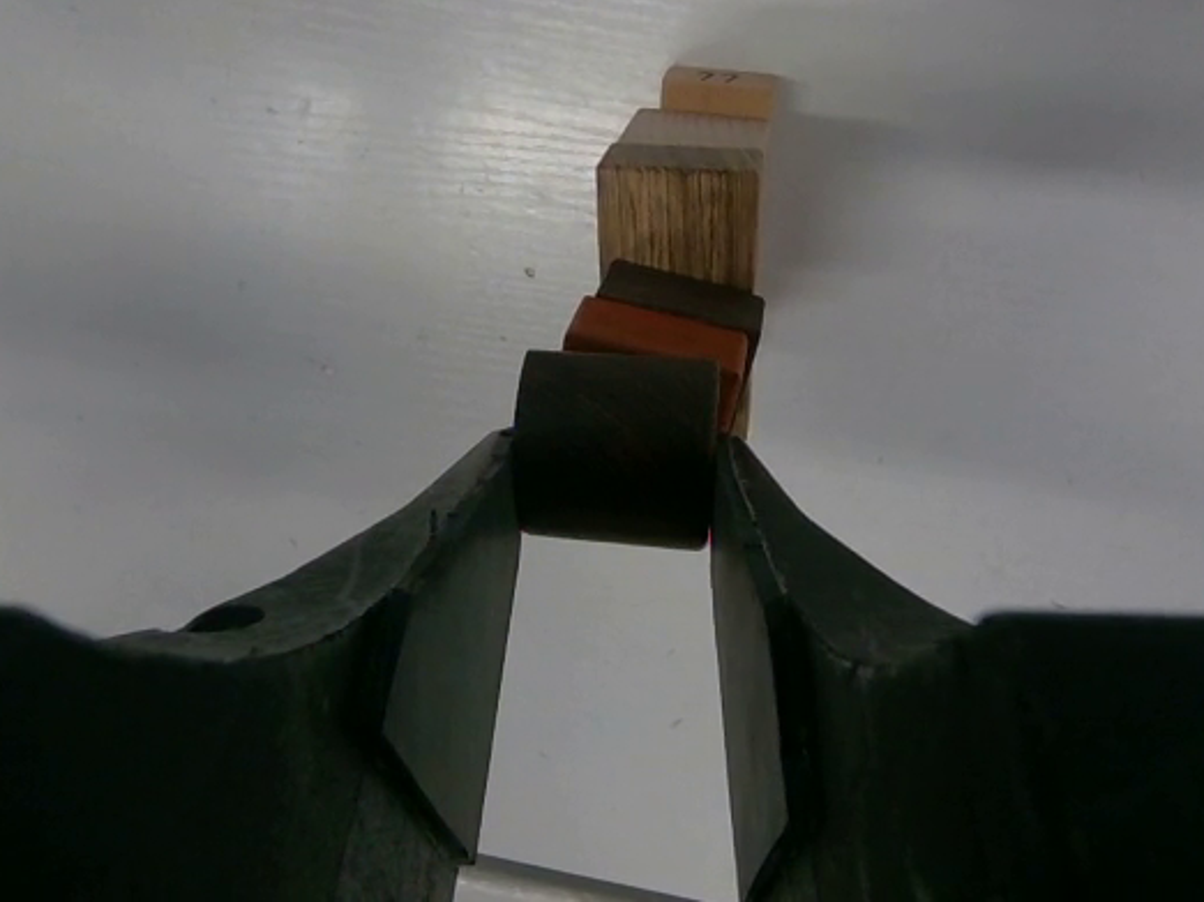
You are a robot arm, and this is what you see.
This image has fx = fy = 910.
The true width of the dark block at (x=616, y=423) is 31 millimetres.
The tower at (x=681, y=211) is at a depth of 165 millimetres.
